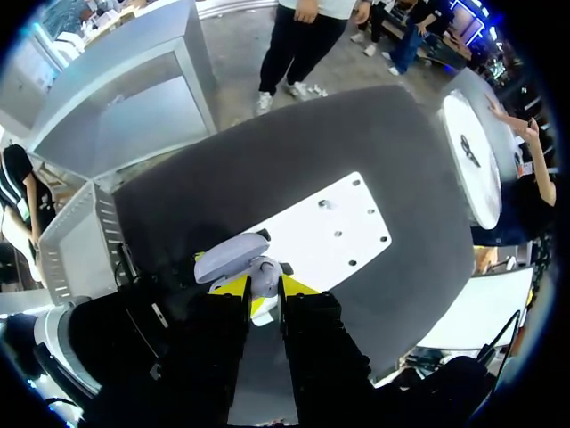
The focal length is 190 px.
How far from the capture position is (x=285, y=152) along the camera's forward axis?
32.5cm

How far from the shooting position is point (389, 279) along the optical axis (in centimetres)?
30.1

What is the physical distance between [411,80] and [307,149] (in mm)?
2254

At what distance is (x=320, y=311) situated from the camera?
0.08 meters

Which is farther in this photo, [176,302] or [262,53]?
[262,53]

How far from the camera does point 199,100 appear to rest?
71.1cm

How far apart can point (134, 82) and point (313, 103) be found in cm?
71.0

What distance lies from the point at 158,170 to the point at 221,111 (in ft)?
3.27

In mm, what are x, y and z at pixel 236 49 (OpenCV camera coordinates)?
(-328, -1402, 1190)

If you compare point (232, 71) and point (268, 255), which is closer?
point (268, 255)

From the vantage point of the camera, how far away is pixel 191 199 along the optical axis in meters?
0.30

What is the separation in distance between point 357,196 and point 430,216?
8.50 inches

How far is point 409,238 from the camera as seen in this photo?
0.32 metres

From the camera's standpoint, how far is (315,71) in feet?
3.92

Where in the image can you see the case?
[240, 260]

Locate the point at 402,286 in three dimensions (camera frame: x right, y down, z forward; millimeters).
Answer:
(265, 161, 300)

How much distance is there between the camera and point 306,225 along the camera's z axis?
0.30 m

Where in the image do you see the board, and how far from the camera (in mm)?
(339, 226), 305 mm

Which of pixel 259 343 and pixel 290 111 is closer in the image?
pixel 259 343
